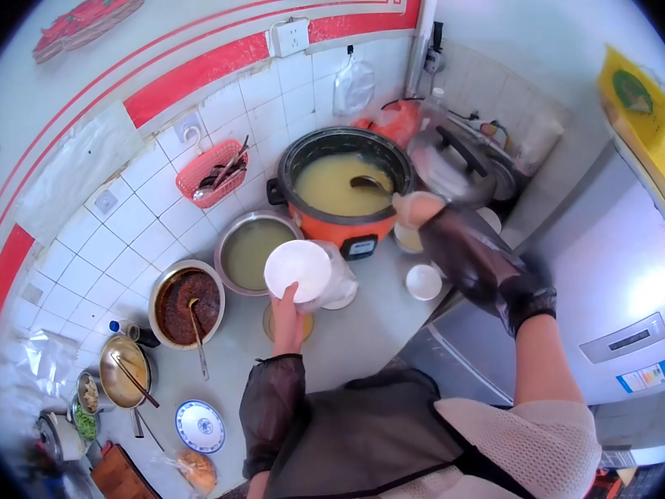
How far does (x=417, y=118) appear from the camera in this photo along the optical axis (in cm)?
82.2

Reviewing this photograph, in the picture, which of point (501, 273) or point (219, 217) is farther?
point (219, 217)

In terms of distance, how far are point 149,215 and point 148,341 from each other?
0.424 m

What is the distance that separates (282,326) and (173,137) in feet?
1.489

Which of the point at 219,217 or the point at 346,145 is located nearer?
the point at 219,217

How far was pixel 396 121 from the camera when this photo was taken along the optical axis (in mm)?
834

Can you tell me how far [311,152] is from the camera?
2.528ft

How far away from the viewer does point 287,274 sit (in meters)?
0.511

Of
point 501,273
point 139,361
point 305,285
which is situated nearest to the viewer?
point 501,273

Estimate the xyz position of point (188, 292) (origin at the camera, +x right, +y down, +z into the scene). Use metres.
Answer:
(-0.425, 0.125, 0.661)

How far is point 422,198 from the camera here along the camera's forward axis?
41.0 centimetres

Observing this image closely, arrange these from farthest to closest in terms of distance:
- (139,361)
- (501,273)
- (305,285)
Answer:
1. (139,361)
2. (305,285)
3. (501,273)

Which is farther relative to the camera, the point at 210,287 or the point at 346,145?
the point at 346,145

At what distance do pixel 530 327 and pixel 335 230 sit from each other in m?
0.513

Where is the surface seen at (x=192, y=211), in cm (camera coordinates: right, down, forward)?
(-38.4, -10.6, 62.3)

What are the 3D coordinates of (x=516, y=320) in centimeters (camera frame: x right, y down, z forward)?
(26.7, 10.2, 28.9)

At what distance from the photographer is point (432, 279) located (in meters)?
0.738

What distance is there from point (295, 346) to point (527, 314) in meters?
0.384

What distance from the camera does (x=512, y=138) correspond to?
67.5 cm

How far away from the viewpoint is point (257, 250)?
2.525 ft

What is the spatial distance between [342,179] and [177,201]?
0.476 m

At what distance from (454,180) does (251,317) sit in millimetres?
780

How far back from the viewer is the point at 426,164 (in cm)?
77.2
